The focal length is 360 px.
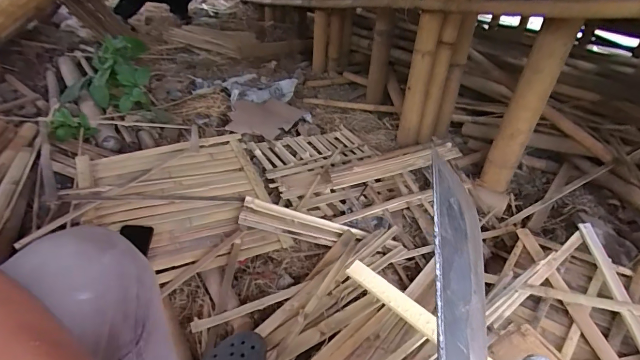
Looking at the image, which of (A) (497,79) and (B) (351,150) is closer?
(B) (351,150)

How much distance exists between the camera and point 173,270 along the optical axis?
898mm

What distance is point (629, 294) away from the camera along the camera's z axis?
0.824 m

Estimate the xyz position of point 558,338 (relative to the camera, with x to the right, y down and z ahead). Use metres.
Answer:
(0.537, 0.357, 0.804)

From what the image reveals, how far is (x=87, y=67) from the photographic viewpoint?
178.0 cm

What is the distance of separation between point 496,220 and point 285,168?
767 mm

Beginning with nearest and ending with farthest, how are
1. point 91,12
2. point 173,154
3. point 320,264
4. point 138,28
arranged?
point 320,264
point 173,154
point 91,12
point 138,28

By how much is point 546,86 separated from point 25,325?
1281 millimetres

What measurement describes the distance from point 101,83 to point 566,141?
1914 mm

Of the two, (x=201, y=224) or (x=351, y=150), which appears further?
(x=351, y=150)

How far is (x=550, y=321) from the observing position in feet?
2.746

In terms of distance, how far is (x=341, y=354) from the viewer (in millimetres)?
785

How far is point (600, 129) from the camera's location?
4.611 ft

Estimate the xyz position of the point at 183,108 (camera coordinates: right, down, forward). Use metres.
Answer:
(-0.632, -0.331, 1.662)

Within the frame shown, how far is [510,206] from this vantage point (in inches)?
50.80

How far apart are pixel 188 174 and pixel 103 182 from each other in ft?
0.753

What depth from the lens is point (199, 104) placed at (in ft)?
5.505

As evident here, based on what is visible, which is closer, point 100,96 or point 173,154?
point 173,154

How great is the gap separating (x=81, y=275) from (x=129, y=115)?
1255mm

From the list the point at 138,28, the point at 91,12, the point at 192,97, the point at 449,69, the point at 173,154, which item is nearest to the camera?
the point at 173,154

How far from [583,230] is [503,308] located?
1.015 feet

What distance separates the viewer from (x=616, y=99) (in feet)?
4.570

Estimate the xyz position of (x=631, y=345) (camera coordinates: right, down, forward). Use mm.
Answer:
(649, 346, 747)
